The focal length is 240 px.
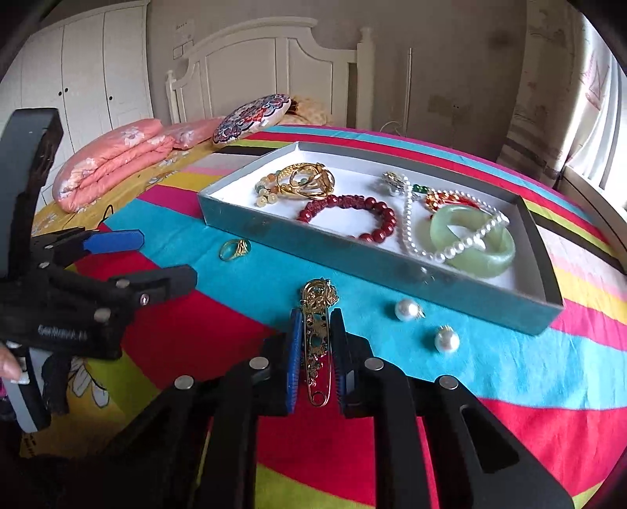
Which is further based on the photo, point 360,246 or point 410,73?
point 410,73

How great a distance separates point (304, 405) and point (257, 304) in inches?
2.69

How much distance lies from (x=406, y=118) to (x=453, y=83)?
0.989ft

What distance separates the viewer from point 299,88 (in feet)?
3.334

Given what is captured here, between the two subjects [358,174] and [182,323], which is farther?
[358,174]

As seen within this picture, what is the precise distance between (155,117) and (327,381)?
8.229ft

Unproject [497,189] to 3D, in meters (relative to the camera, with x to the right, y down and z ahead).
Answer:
(0.204, -0.079, 0.206)

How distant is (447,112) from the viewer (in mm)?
824

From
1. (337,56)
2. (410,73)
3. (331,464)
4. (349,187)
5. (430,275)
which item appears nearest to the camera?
(331,464)

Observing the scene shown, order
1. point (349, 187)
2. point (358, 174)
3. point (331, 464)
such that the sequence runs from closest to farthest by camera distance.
1. point (331, 464)
2. point (349, 187)
3. point (358, 174)

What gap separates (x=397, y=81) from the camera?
828mm

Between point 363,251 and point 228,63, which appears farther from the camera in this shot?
point 228,63

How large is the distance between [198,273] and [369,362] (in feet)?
0.458

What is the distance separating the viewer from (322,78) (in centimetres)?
93.7

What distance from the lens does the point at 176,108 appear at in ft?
4.587

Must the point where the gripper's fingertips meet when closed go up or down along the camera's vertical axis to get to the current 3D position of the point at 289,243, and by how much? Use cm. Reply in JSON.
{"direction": "up", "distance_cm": 4.8}

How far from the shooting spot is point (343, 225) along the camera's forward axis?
197 mm

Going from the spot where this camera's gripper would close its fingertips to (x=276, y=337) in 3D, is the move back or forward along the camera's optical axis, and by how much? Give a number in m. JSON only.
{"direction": "back", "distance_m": 0.036}

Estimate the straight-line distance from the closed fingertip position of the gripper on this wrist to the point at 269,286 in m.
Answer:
0.044

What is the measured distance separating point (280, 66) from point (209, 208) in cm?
124.0

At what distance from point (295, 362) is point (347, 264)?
0.275ft

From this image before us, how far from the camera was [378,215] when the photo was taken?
207mm

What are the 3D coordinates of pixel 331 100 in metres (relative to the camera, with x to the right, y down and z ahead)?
(0.079, -0.779, 1.002)

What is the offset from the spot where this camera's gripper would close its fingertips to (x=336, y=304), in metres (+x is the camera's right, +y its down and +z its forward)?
(0.011, -0.010, 0.013)

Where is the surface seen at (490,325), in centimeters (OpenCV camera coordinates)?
(11.3, 4.3, 12.1)

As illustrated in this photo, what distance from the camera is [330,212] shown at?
0.211 m

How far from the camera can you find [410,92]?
2.722 feet
